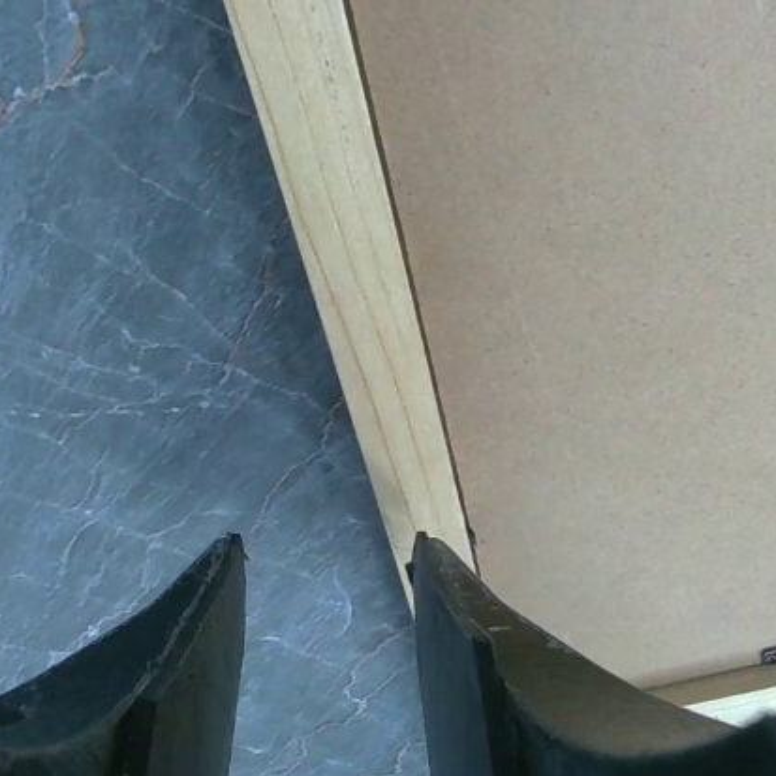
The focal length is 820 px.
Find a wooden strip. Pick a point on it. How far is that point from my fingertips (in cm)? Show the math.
Where the fingertips would meet: at (329, 555), depth ≈ 14.9 cm
Wooden strip: at (295, 42), depth ≈ 10.9 cm
Forward = object depth - fingertip depth = 10.9 - 14.9 = -4.0 cm
Right of the fingertips ≈ -0.4 cm
Down from the fingertips ≈ -7.4 cm
Distance = sqrt(forward^2 + right^2 + down^2) = sqrt((-4.0)^2 + (-0.4)^2 + (-7.4)^2) = 8.4 cm
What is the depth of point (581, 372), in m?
0.149
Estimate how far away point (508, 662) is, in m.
0.088
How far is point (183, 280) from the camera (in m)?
0.143
